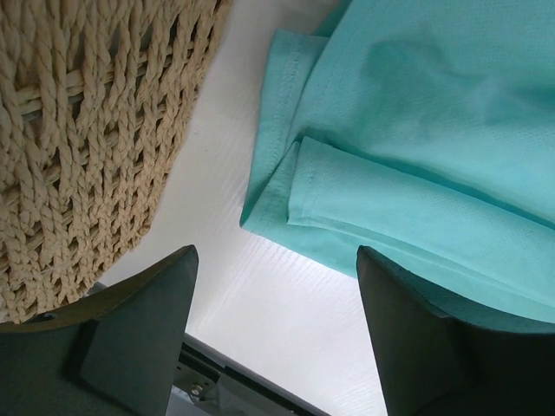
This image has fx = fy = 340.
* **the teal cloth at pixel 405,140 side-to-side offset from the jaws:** right by 70 mm
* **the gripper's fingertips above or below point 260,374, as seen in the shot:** above
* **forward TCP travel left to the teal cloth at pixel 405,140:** 55 mm
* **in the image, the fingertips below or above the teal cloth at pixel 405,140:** below
